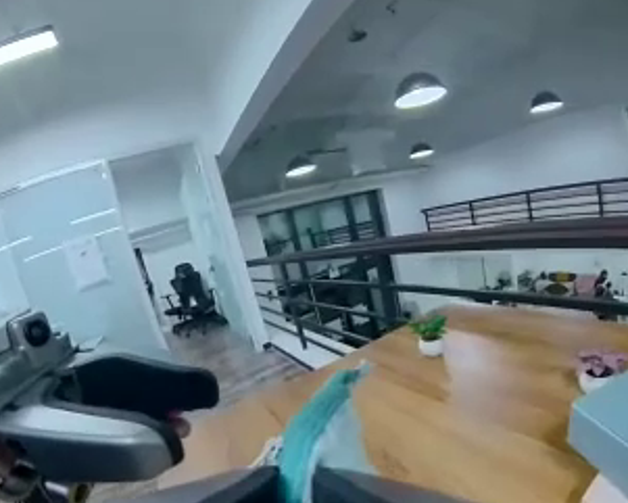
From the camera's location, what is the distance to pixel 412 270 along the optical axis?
273.78 inches

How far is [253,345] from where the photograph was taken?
3.34m

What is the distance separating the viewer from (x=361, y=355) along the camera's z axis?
31.06 inches

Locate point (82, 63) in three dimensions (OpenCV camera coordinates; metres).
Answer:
(-2.130, -1.872, 2.443)

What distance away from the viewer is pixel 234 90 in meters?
2.36

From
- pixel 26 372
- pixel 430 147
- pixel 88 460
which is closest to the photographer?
pixel 88 460

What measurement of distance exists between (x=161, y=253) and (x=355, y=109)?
4.42 m

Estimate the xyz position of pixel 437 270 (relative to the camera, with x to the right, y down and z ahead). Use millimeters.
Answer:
(2858, 383, 7088)

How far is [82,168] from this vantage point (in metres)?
2.53

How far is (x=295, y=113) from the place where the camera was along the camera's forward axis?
18.043 feet

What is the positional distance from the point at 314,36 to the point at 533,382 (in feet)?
5.96

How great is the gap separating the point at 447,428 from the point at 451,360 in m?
0.24

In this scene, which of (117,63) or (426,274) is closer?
(117,63)

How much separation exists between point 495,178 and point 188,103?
6032 millimetres

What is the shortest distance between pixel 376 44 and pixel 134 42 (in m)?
2.98

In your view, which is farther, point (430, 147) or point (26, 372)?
point (430, 147)

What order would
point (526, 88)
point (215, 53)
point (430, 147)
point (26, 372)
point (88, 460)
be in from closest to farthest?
point (88, 460)
point (26, 372)
point (215, 53)
point (526, 88)
point (430, 147)

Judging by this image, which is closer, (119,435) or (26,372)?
(119,435)

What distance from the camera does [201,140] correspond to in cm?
305.3

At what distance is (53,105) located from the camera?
7.847 feet

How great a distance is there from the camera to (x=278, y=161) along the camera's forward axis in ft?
18.23

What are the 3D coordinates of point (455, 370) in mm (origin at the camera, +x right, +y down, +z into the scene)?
(303, 242, 602)

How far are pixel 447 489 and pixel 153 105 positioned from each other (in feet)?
11.60
